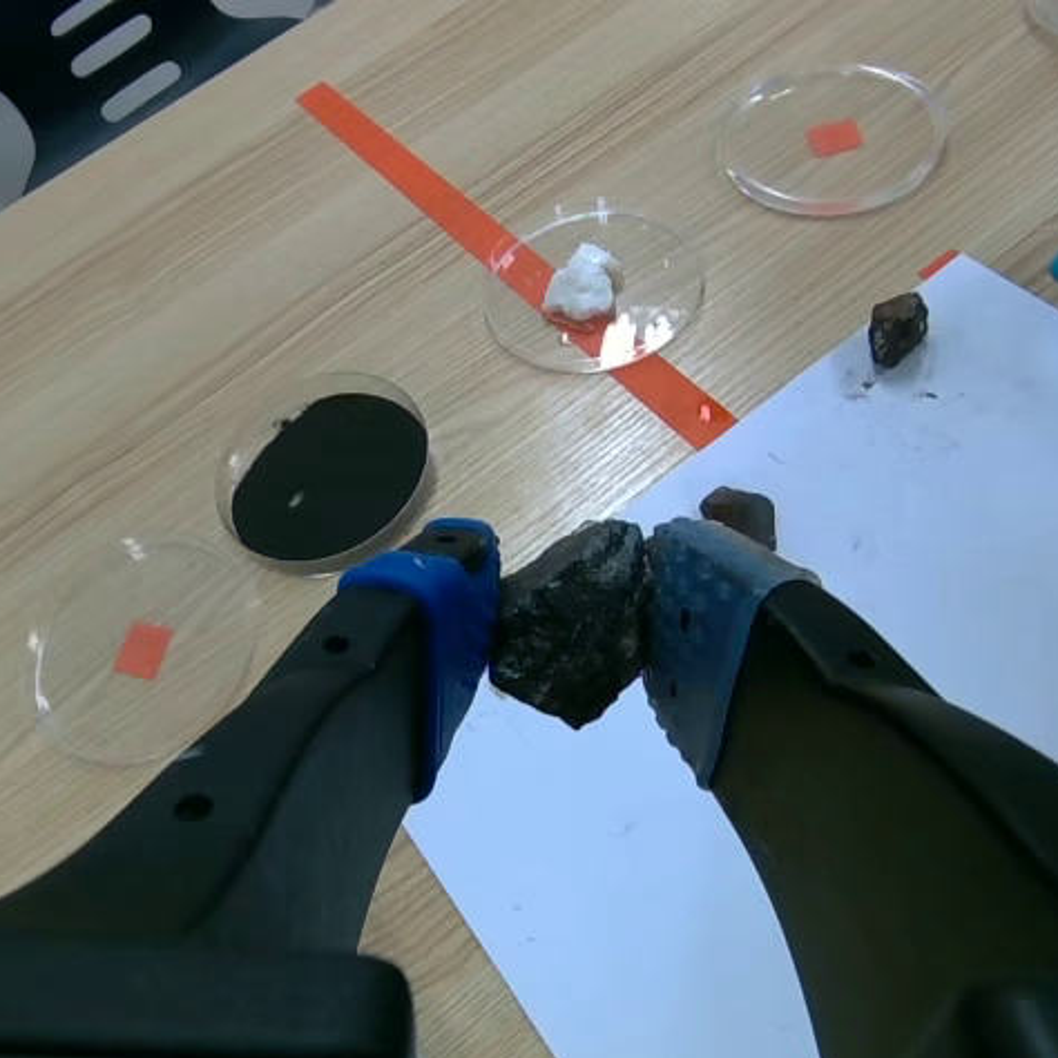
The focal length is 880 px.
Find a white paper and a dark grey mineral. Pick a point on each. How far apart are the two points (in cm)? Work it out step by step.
White paper: at (983, 496), depth ≈ 28.6 cm
Dark grey mineral: at (570, 646), depth ≈ 12.8 cm
Offset across the image ≈ 15.7 cm
Depth offset = 28.6 - 12.8 = 15.8 cm
Straight-line distance = √(offset across the image² + depth offset²) = √(15.7² + 15.8²) = 22.3 cm
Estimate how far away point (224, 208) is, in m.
0.44
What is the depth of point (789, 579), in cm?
10.6
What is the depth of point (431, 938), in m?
0.26
